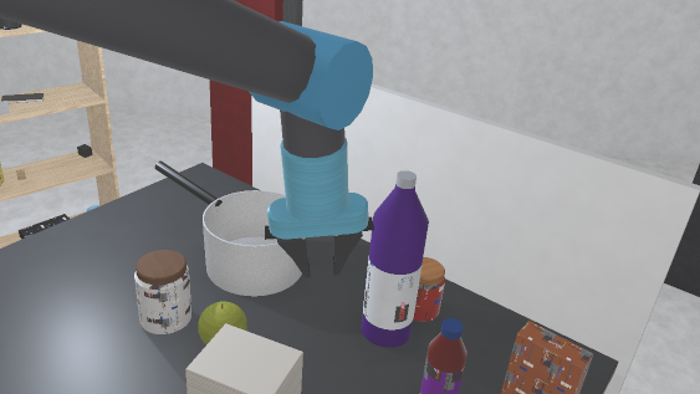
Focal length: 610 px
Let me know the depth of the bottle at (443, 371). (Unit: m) 0.891
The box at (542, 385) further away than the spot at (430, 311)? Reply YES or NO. NO
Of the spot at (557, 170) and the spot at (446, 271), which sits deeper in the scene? spot at (446, 271)
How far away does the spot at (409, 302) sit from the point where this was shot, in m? 1.021
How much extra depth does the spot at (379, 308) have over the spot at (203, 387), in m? 0.161
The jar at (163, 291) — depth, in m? 0.987
